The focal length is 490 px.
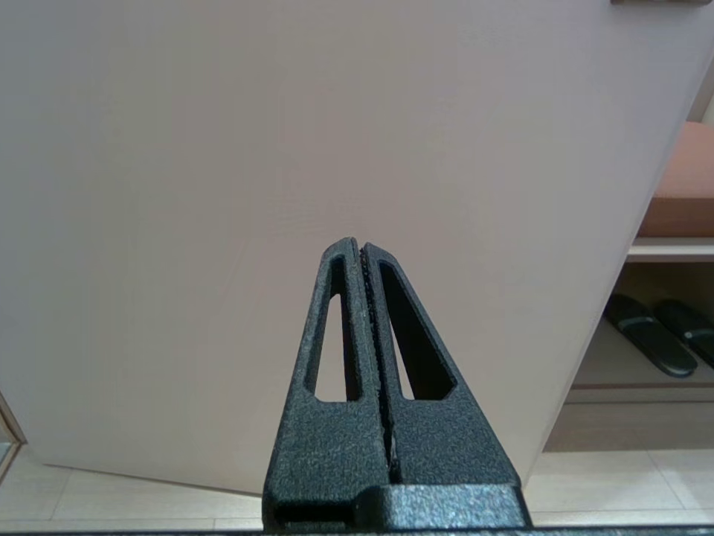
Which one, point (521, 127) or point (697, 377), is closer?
point (521, 127)

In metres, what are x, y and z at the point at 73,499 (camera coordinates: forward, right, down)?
(0.886, -0.552, 0.451)

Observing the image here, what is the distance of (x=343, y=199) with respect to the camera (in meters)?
0.560

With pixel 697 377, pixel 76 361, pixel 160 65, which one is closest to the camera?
pixel 160 65

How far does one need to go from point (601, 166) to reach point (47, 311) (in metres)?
0.753

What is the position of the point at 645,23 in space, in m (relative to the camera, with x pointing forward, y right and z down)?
(0.452, 0.254, -0.216)

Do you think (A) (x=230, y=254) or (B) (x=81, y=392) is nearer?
(A) (x=230, y=254)

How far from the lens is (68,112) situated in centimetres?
51.3

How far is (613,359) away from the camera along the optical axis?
1238 millimetres

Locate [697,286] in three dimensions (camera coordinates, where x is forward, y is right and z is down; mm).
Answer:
(1380, 913, 52)

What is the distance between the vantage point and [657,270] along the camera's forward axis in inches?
58.96

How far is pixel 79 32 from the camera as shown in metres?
0.467

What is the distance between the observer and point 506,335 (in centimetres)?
66.2

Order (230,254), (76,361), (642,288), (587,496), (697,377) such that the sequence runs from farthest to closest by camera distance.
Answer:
1. (642,288)
2. (697,377)
3. (587,496)
4. (76,361)
5. (230,254)

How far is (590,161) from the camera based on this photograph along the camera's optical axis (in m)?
0.524

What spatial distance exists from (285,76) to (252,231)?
0.189 metres

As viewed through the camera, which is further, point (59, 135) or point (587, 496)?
point (587, 496)

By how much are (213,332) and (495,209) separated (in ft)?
1.370

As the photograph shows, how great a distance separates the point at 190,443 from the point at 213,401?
13.5cm

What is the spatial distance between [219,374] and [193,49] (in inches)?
18.56

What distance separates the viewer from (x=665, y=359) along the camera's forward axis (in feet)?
4.016

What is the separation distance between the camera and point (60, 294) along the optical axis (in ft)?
2.180

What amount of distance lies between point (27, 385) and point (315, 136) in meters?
0.685
